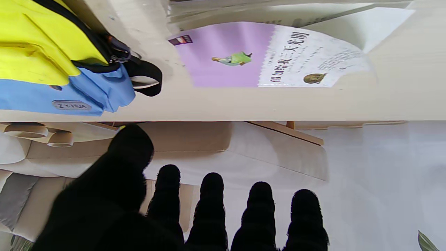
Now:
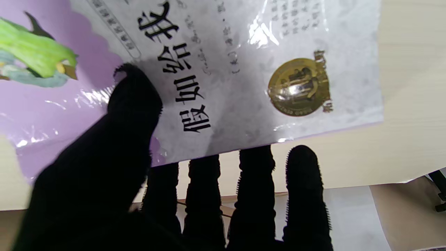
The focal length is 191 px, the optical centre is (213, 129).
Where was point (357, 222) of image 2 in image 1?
[431, 155]
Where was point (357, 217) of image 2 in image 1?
[433, 150]
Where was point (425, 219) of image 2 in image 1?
out of view
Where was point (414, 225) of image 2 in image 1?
out of view
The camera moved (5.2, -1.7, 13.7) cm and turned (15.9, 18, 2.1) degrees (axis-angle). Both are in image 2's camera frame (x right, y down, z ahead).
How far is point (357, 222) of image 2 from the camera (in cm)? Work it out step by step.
Match in image 1: (431, 155)
Lens distortion: too large to triangulate
Depth ≈ 40.2 cm
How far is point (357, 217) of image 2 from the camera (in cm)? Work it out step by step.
Match in image 1: (433, 150)
Lens distortion: too large to triangulate
Depth ≈ 40.7 cm
